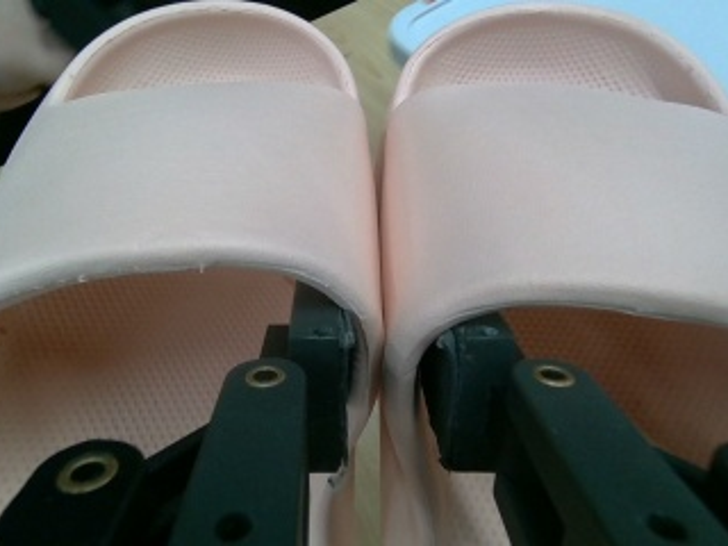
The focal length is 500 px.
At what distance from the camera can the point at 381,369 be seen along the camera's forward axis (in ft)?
0.312

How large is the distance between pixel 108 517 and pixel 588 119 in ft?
0.367

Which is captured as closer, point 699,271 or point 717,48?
point 699,271

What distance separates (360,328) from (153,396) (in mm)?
93

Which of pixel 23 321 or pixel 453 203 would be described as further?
pixel 23 321

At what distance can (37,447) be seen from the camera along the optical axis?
11.5 centimetres

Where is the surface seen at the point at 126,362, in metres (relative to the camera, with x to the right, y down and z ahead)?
(-0.076, 0.029, 0.155)

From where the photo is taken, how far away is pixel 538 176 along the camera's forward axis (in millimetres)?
93

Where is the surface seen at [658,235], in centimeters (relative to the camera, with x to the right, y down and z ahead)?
(4.8, -0.6, 8.3)

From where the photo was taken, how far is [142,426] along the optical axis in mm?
140

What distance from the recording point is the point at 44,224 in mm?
80

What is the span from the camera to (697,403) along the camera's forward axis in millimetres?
127

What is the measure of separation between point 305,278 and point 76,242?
0.122ft

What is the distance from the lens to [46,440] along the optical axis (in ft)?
0.388

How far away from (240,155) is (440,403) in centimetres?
5.8

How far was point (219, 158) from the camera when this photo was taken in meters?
0.092

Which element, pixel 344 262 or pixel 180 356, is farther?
pixel 180 356

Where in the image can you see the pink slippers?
(371, 192)
